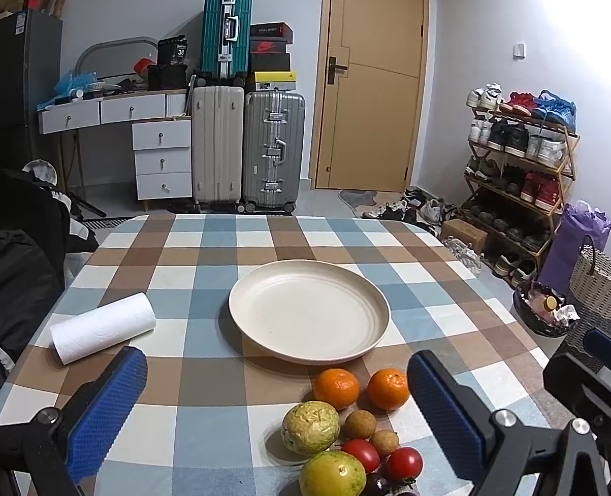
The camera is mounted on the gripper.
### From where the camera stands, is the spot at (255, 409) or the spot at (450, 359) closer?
the spot at (255, 409)

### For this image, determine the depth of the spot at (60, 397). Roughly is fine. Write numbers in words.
twenty-four centimetres

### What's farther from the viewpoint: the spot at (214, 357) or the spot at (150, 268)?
the spot at (150, 268)

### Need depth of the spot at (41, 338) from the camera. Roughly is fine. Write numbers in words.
thirty centimetres

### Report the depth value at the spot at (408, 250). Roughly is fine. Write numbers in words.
sixty-eight centimetres

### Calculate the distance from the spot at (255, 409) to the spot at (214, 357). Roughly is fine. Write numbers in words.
nine centimetres

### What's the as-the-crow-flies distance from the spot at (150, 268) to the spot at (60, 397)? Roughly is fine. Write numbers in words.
thirty centimetres

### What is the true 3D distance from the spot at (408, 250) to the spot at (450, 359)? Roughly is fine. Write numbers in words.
thirty-four centimetres

